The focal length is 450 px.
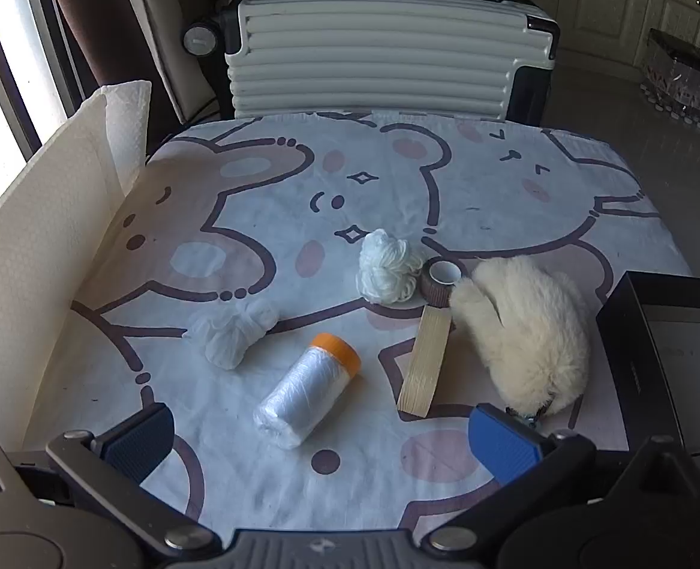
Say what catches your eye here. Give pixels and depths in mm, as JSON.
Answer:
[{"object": "cloth-covered table", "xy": [442, 177], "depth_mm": 561}]

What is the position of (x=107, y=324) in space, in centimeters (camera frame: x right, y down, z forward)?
(-22.3, 3.6, 36.8)

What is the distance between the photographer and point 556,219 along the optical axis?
528mm

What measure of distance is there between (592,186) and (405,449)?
1.609 ft

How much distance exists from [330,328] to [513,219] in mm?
286

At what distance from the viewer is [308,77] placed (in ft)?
2.241

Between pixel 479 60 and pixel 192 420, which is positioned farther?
pixel 479 60

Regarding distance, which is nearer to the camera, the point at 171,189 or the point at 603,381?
the point at 603,381

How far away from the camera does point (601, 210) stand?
54.3 centimetres

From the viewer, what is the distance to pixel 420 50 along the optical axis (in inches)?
25.73

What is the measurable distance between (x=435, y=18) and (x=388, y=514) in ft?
2.234

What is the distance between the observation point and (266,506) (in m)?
0.286

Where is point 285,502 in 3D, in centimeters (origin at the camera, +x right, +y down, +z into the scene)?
(-4.4, 15.5, 28.9)

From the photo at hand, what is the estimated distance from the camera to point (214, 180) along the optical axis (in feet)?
1.652

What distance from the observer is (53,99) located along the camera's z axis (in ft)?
1.651

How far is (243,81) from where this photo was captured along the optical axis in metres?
0.682

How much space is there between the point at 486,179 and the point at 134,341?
0.470m

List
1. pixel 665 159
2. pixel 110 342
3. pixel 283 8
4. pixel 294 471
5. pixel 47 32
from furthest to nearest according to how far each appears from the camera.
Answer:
pixel 665 159 → pixel 283 8 → pixel 47 32 → pixel 110 342 → pixel 294 471
